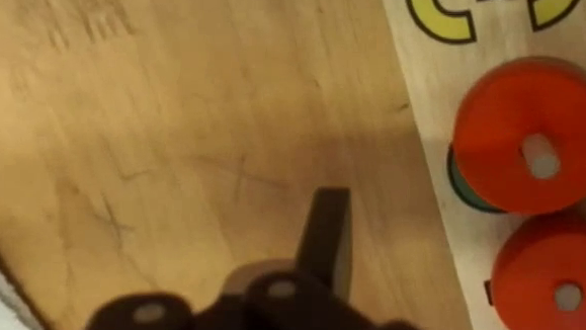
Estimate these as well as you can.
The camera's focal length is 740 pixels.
What distance separates the spot at pixel 298,103 from the camera, in meters? Digits only. -> 0.193
Give an estimate of the distance between the spot at pixel 233,192 and the red disc at 566,285. Give it in meters. Digits only. -> 0.090
Tell me how far it is between the spot at pixel 131,85 and the spot at pixel 488,132. Give it in meters. Digits only. -> 0.092
